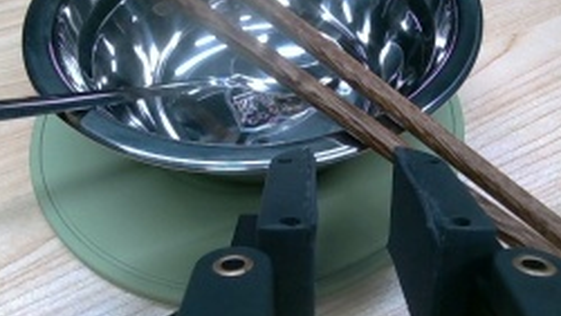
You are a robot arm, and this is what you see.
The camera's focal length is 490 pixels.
What's the camera's distance to the round green mat seen at (x=133, y=231)?
157 millimeters
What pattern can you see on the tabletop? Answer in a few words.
Light wood grain
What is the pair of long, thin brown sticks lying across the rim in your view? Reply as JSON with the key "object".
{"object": "chopsticks"}
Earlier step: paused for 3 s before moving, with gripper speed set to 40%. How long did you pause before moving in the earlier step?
I paused for 3 s before moving.
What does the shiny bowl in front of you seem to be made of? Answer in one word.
Metal
